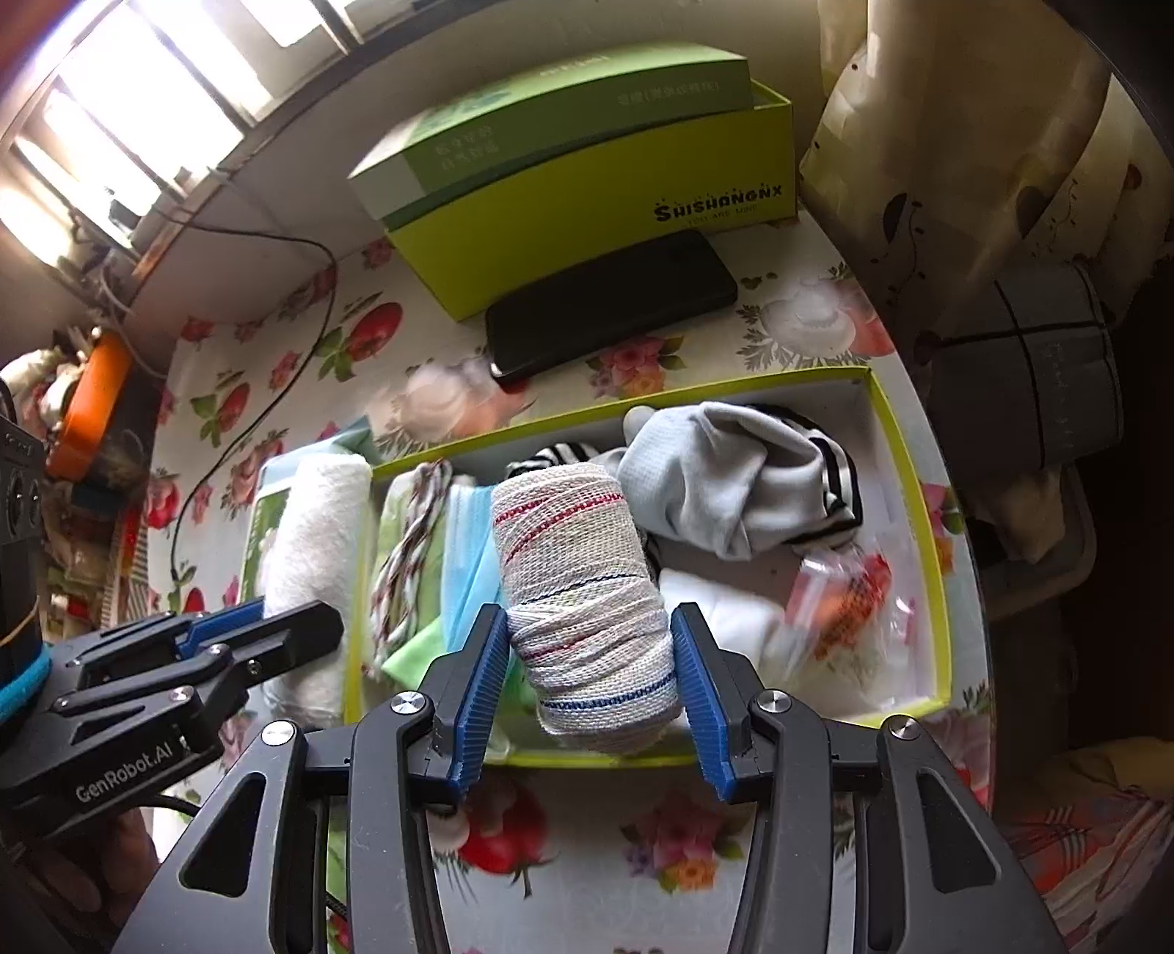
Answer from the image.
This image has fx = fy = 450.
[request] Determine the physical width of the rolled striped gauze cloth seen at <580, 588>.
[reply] 4 cm
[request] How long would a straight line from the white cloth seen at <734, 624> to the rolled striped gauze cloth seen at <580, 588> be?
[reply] 7 cm
